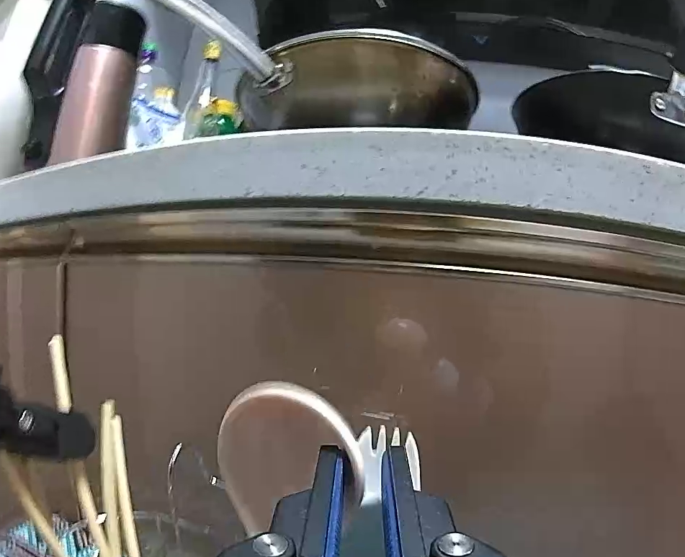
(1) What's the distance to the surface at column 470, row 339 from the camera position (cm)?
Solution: 24.4 cm
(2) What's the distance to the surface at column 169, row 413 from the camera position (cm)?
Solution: 29.5 cm
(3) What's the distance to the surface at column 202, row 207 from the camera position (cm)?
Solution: 28.5 cm
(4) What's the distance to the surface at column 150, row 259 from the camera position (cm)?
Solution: 29.8 cm
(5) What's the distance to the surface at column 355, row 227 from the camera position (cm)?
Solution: 26.1 cm
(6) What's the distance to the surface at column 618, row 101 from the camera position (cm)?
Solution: 39.0 cm
